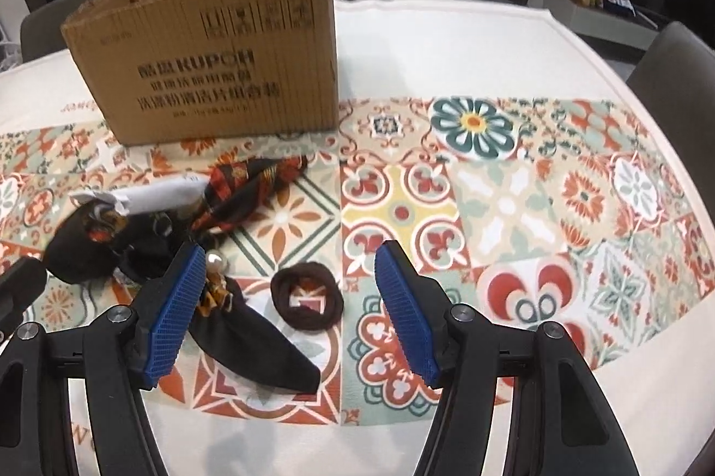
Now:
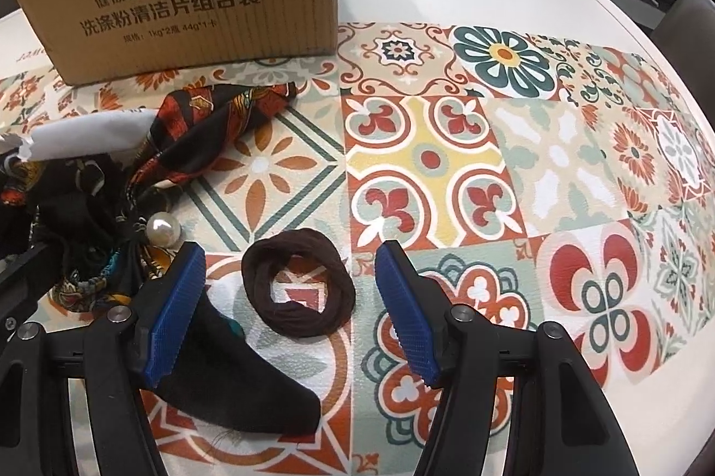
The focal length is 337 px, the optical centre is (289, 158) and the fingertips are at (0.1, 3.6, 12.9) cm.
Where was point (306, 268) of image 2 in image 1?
[313, 287]
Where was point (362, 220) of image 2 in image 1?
[350, 255]
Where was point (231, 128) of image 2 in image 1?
[262, 192]
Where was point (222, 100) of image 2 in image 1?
[254, 171]
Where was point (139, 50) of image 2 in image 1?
[184, 123]
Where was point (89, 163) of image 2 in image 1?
[162, 215]
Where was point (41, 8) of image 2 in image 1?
[102, 83]
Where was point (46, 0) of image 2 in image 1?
[108, 78]
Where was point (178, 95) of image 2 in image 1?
[223, 168]
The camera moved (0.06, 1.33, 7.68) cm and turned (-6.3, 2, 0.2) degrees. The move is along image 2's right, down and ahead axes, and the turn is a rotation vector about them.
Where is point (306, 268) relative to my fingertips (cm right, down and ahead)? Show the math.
In image 1: (313, 287)
Lens distortion: too large to triangulate
Depth ≈ 13.9 cm
Right of the camera ≈ 0.7 cm
Down from the camera ≈ 4.7 cm
From the fingertips = (right, down, depth) - fingertips = (0.7, 4.7, 13.9) - (0.1, 3.6, 12.9) = (0.6, 1.1, 1.0) cm
Between the fingers? maybe
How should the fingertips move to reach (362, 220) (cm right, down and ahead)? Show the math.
In image 1: (350, 255)
Lens distortion: small
With the camera's turn undone = (350, 255) rotated by (6.3, -2, -0.2) degrees = (337, 215)
Shift in x = 337 - 362 = -25 px
Pixels from centre = 337 - 289 = 48 px
Depth = (focal length * move right - pixels from centre * move ahead) / shift = (337 * 0.06 - 48 * 7.68) / (-25) = (20.22 - 368.64) / (-25) = -348.42 / (-25) = 13.9 cm
Right of the camera = (x - centre x) * depth / focal length = (362 - 289) * 13.9 / 337 = 3.0 cm
Down from the camera = (y - centre y) * depth / focal length = (220 - 158) * 13.9 / 337 = 2.6 cm
From the fingertips = (right, down, depth) - fingertips = (3.0, 2.6, 13.9) - (0.1, 3.6, 12.9) = (2.9, -1.0, 1.0) cm
Between the fingers? maybe
